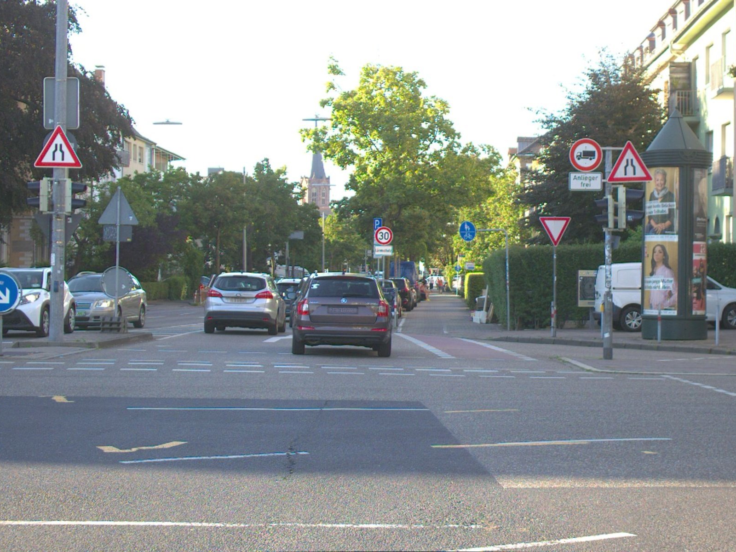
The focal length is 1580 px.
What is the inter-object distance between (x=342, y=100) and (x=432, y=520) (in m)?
57.0

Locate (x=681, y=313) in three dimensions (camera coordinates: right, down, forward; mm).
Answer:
(7276, 867, 36509)

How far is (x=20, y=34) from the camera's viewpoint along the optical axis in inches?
2276

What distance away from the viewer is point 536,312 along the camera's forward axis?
4565 centimetres

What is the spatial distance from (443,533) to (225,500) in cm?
164

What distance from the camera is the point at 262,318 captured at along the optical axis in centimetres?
3694

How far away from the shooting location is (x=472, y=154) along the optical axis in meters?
66.8

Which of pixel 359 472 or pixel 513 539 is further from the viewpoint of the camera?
pixel 359 472

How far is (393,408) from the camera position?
16.0 metres

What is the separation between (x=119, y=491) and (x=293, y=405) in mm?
6481

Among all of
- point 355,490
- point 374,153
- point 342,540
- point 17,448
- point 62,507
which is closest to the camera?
point 342,540

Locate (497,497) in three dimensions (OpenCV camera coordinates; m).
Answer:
(0.79, 1.35, 9.65)

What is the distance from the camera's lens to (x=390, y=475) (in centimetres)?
1055

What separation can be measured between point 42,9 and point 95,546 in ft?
181

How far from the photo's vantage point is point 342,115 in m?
66.6

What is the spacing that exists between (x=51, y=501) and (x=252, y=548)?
179cm

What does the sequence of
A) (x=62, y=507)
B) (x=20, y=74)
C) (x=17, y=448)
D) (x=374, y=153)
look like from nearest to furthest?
(x=62, y=507) → (x=17, y=448) → (x=20, y=74) → (x=374, y=153)

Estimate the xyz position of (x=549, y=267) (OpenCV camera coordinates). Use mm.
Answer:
(5237, -251, 45395)

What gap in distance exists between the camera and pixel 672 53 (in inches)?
2456

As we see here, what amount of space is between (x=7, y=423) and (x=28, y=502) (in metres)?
4.63

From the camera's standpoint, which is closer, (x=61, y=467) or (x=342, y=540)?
(x=342, y=540)

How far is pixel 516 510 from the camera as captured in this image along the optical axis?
356 inches

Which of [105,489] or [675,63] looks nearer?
[105,489]
